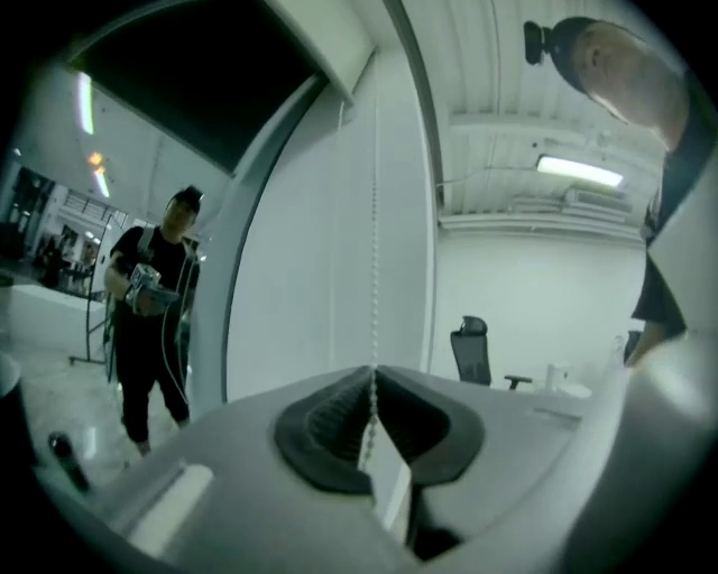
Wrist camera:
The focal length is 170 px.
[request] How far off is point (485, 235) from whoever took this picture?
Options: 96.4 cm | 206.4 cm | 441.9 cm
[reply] 206.4 cm
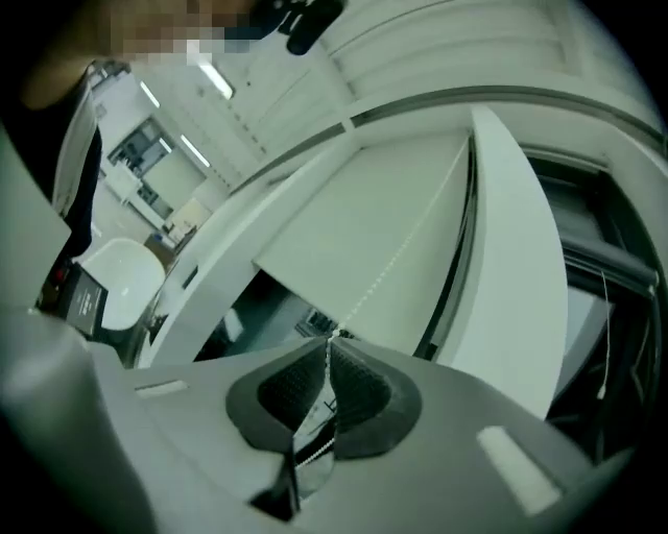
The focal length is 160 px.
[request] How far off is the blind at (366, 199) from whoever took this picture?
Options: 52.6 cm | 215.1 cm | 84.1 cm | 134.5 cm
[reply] 52.6 cm
